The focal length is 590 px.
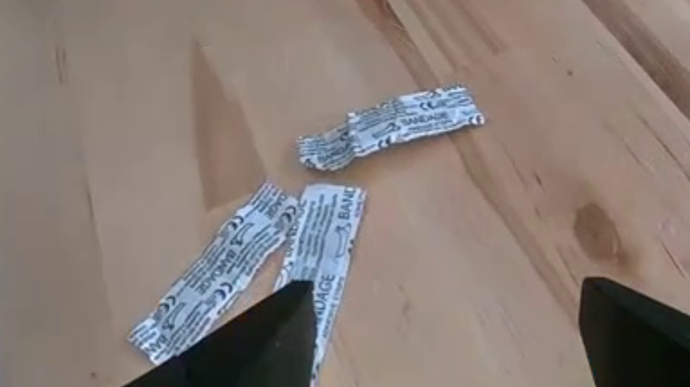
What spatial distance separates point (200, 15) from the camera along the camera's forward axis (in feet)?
1.133

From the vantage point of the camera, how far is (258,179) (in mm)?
277

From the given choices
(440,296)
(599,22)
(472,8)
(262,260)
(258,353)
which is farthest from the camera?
(472,8)

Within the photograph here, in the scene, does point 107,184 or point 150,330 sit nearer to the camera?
point 150,330

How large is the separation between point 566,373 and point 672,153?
0.108m

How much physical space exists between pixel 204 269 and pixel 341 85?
11.1 centimetres

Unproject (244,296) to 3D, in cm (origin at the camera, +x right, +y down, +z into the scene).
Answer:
(-4.1, 4.3, 24.9)

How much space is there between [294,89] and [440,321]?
143mm

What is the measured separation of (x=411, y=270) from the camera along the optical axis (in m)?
0.238

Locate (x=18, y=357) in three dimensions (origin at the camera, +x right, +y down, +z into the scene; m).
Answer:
(-0.136, 0.069, 0.257)

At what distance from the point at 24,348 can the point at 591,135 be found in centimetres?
26.2

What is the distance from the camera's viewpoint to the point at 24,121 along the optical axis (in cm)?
33.1

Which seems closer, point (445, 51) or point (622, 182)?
point (622, 182)

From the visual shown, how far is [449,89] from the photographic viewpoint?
27.9cm

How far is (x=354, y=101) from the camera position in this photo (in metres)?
0.289

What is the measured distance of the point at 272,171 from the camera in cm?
27.8

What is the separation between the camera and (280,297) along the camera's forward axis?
97 mm

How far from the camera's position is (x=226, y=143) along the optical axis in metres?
0.293

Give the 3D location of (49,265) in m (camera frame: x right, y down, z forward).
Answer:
(-0.133, 0.033, 0.278)

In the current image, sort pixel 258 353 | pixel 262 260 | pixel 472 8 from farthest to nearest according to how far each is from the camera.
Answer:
pixel 472 8, pixel 262 260, pixel 258 353

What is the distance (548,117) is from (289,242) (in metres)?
0.130

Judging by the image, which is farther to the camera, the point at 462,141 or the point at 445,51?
the point at 445,51

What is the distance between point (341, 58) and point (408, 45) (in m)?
0.035
